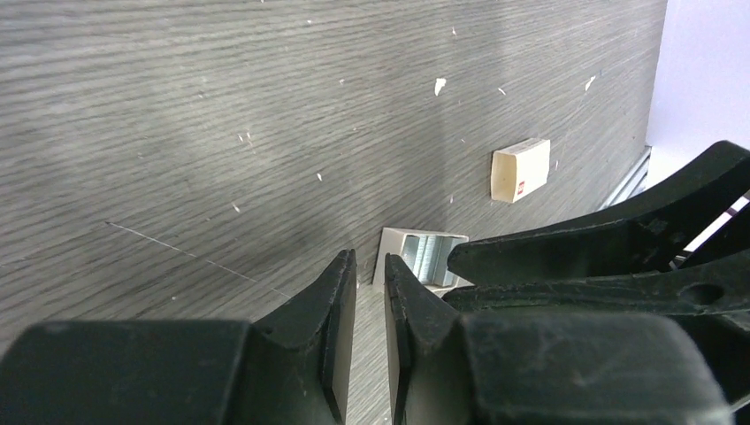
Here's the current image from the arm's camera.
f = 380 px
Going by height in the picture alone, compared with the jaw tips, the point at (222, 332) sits lower.
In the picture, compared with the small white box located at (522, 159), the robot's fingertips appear lower.
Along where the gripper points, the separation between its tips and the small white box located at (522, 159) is 9.4 centimetres.
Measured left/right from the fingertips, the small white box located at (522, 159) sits 9.3 centimetres right.
